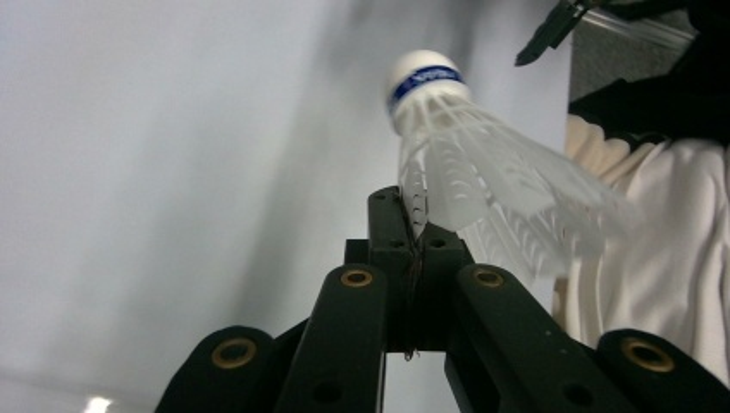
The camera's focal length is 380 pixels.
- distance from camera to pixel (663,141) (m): 0.376
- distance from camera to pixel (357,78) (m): 0.283
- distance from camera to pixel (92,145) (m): 0.239
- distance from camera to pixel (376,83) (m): 0.284
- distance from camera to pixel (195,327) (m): 0.219
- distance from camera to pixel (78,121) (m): 0.242
